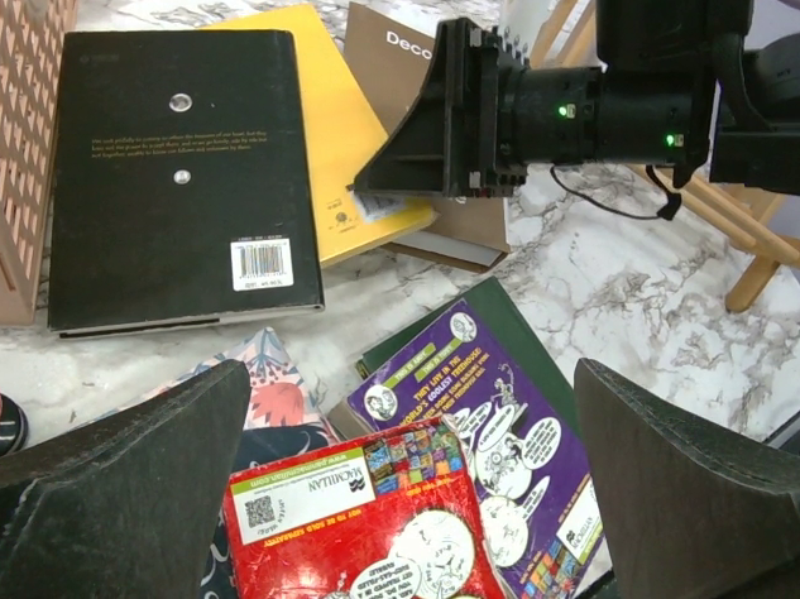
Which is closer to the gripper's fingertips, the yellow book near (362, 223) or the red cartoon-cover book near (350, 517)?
The red cartoon-cover book.
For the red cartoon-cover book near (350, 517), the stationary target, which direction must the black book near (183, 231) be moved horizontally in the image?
Right.
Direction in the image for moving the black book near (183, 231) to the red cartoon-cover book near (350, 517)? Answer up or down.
Down.
